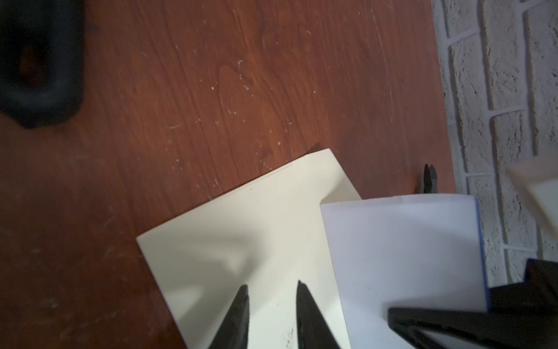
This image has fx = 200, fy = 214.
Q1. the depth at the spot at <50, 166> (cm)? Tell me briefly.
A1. Around 6.7 cm.

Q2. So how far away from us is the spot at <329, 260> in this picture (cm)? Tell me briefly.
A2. Roughly 15.2 cm from the viewpoint.

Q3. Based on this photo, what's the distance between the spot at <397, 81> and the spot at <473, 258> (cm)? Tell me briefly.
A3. 22.0 cm or so.

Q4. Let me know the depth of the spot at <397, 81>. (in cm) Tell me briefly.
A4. Looks like 25.2 cm.

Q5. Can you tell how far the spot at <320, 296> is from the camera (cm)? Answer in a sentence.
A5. I'd say 14.5 cm.

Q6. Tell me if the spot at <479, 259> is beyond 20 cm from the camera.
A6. no

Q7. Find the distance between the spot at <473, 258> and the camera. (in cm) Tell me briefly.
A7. Roughly 11.0 cm from the viewpoint.

